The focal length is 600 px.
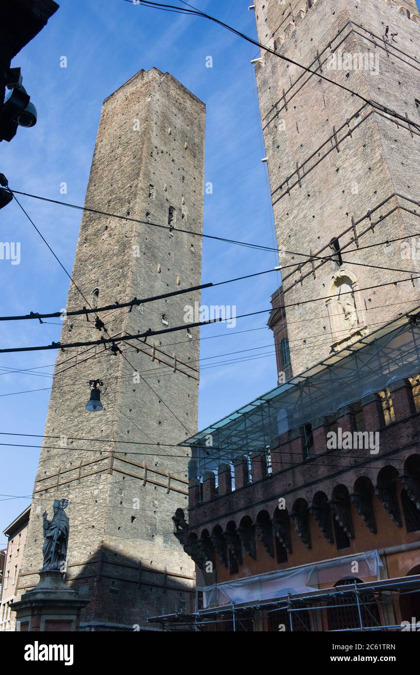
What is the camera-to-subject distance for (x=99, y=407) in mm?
15945

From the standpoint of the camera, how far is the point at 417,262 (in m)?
17.5

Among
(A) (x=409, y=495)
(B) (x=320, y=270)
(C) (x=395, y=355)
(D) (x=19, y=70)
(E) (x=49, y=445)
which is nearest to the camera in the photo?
(D) (x=19, y=70)

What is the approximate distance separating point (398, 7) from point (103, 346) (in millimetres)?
19635

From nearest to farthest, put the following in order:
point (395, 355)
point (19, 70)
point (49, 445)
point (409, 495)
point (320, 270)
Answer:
point (19, 70) < point (409, 495) < point (395, 355) < point (320, 270) < point (49, 445)

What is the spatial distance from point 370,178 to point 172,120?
19.0 meters

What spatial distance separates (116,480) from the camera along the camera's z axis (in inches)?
912

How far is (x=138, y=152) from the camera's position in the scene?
1282 inches

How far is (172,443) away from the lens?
87.5 ft

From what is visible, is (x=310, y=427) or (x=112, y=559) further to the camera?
(x=112, y=559)

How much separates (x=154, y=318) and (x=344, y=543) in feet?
52.5

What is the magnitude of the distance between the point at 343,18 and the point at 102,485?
20.7 metres

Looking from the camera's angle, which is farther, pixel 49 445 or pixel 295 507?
pixel 49 445

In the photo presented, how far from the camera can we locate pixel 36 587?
13.9 metres

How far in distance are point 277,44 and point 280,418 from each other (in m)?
20.3

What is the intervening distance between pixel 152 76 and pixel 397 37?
1621 cm

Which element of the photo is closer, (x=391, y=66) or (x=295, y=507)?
(x=295, y=507)

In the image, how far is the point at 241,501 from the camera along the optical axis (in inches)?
659

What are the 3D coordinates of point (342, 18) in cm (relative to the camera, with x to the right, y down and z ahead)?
(528, -1277, 2403)

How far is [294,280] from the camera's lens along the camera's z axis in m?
22.8

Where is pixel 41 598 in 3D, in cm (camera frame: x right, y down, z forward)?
(-375, 579, 1336)

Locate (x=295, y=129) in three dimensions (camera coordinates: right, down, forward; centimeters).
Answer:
(365, -884, 2552)

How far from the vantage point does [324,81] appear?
24406 mm
